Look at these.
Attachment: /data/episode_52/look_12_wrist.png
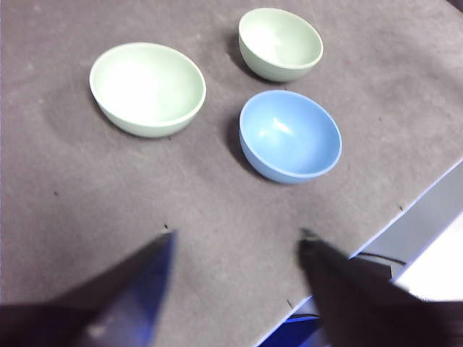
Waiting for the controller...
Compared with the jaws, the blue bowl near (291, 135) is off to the right.
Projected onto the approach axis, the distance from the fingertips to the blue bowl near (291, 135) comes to 34.7 centimeters.
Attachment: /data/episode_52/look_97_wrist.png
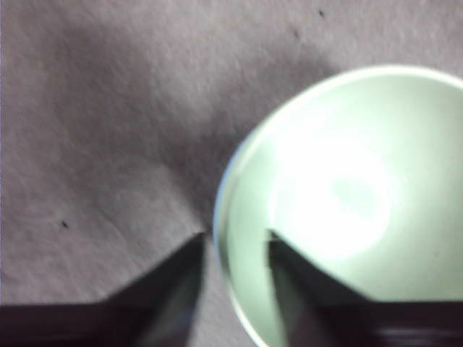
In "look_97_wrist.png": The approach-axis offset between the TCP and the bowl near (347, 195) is 7.5 centimeters.
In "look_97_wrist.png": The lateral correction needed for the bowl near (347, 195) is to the right.
